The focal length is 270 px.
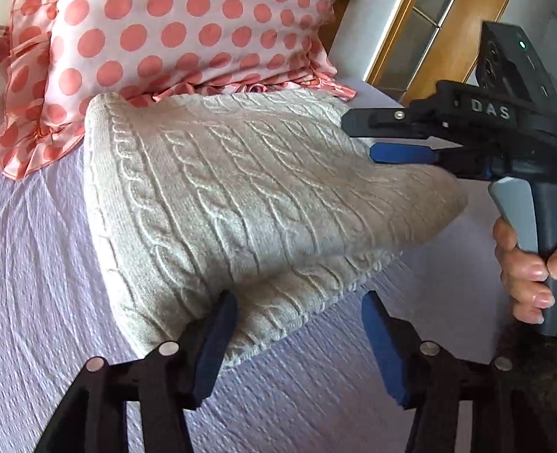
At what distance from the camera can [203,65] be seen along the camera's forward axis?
0.274m

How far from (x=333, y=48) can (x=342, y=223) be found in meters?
0.584

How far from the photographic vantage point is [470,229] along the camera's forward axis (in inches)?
10.45

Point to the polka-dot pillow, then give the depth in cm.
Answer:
[179, 21], 20.9 cm

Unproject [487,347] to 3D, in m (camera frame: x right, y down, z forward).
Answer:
(0.180, 0.106, 0.162)

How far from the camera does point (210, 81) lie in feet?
1.025

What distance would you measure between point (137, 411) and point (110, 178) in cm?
12.2

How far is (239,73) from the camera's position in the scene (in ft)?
1.055

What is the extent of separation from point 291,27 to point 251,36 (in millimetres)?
72

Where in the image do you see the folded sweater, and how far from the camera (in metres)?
[231,191], 0.125 metres

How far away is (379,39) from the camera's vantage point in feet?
1.871

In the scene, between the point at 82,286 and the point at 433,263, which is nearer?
the point at 82,286

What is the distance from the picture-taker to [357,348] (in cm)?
14.7

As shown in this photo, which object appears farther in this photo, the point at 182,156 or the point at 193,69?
the point at 193,69

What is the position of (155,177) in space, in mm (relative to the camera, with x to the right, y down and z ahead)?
(-63, -25, 124)

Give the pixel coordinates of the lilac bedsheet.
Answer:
(31, 278)

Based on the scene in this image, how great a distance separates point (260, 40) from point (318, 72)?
0.594ft

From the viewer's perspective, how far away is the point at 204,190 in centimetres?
12.3

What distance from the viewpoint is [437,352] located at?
0.067 metres
